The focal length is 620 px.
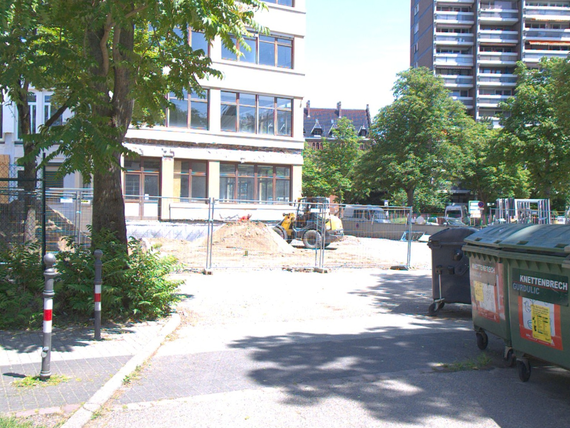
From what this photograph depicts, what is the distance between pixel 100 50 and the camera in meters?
9.40

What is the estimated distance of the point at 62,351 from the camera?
6242 mm

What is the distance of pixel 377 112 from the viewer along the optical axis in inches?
2079

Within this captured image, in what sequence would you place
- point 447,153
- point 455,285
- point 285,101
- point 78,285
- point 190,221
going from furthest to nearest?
1. point 447,153
2. point 285,101
3. point 190,221
4. point 455,285
5. point 78,285

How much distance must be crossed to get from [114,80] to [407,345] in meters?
5.78

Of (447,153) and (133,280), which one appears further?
(447,153)

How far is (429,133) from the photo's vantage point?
47.9 meters

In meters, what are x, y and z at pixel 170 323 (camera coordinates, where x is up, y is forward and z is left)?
(-1.45, 8.65, 1.59)

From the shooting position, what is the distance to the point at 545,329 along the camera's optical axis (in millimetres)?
5629

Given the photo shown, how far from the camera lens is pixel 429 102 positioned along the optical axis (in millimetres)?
50215

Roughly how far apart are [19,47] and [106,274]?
307 centimetres

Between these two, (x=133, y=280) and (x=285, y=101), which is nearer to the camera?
(x=133, y=280)

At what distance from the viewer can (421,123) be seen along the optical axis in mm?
52273

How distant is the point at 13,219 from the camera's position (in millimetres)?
21819

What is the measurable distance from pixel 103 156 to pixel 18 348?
237cm

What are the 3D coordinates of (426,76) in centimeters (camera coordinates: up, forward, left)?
(1100, 5182, -1181)

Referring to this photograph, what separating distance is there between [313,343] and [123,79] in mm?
4890

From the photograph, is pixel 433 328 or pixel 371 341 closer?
pixel 371 341

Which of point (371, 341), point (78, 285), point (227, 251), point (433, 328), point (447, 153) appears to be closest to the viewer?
point (371, 341)

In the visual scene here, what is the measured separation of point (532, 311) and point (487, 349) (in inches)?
64.6

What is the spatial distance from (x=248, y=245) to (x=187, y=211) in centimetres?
1008

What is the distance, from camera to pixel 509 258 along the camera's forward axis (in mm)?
6052

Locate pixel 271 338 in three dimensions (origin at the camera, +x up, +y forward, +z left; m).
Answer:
(-1.55, 8.12, 0.18)
